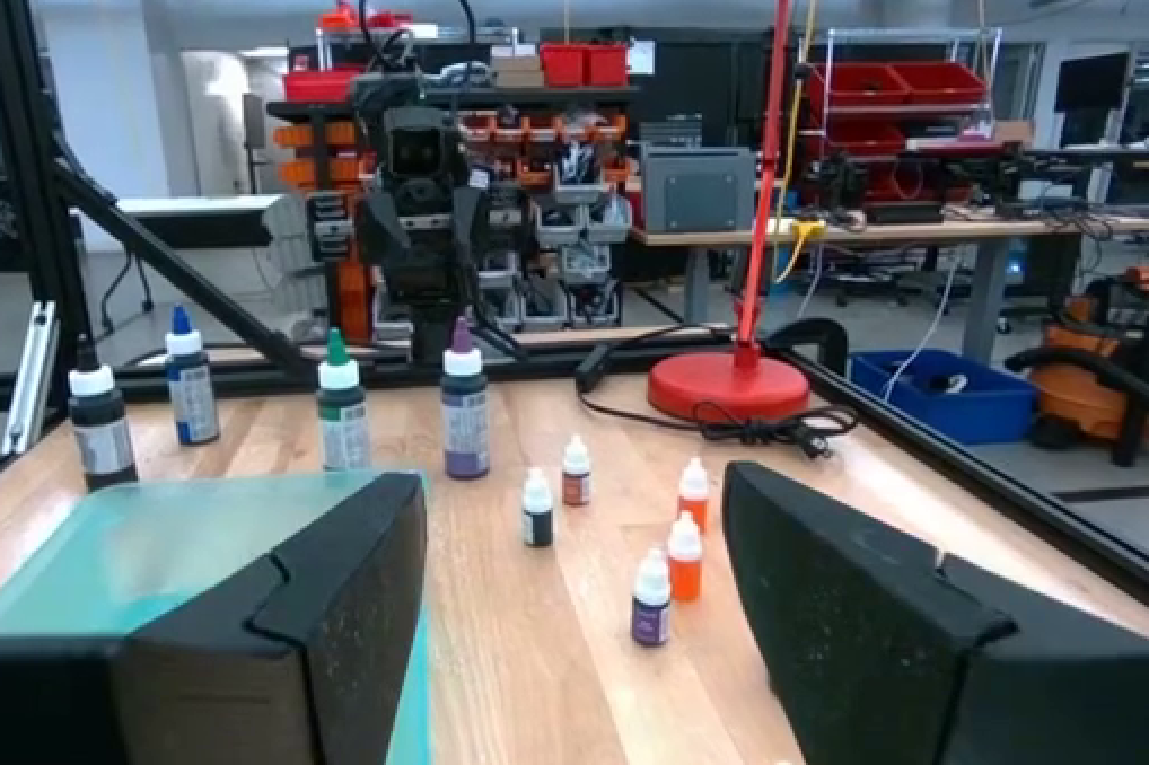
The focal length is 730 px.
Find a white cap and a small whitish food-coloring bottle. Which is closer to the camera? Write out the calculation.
White cap: pixel (687, 544), depth ≈ 39.3 cm
Small whitish food-coloring bottle: pixel (651, 583), depth ≈ 35.6 cm
Comparison: 35.6 < 39.3
Answer: small whitish food-coloring bottle
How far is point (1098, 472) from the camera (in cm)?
219.0
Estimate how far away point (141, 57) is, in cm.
444.8
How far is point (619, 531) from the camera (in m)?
0.466
